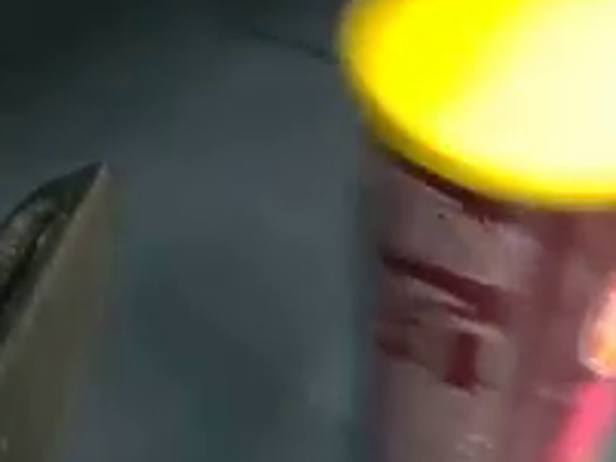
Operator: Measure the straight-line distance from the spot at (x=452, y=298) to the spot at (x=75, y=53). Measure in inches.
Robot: Estimated: 14.0 in.
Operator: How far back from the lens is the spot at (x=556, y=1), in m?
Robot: Around 0.219 m.
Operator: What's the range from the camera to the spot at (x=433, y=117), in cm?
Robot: I'd say 19.6 cm.
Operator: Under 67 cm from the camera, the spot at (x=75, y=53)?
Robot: Yes
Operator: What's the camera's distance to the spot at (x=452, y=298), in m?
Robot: Estimated at 0.216 m.
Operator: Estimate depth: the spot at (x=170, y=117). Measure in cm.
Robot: It's 53.0 cm away.
